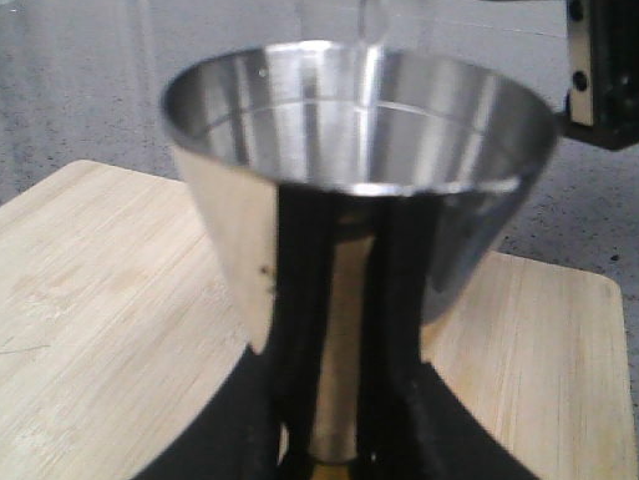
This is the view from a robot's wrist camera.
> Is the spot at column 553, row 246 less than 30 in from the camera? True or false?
true
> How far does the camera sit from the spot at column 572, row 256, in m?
The spot at column 572, row 256 sits about 0.309 m away.
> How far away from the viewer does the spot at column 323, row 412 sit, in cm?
The camera is 8.3 cm from the spot at column 323, row 412.
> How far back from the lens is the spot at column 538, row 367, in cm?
Looks like 22.1 cm.
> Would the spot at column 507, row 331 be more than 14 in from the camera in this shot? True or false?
false
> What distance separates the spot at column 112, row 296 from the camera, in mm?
The camera is 245 mm from the spot at column 112, row 296.
